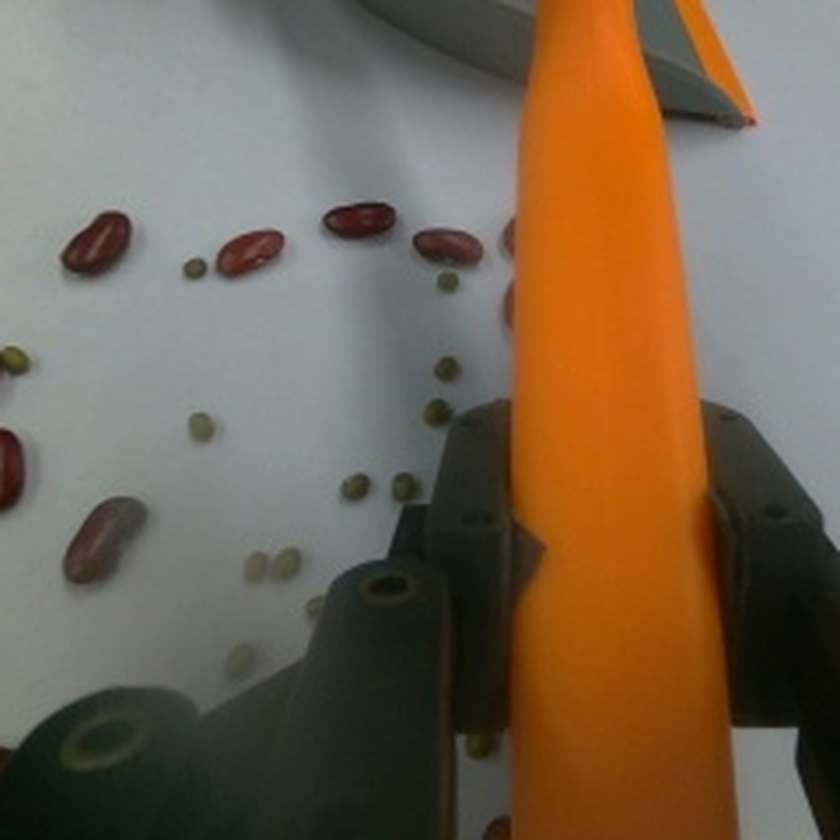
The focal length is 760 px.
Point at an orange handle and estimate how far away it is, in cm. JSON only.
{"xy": [624, 775], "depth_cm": 6.8}
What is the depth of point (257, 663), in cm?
12.5
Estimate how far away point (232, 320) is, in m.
0.15
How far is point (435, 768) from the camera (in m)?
0.05
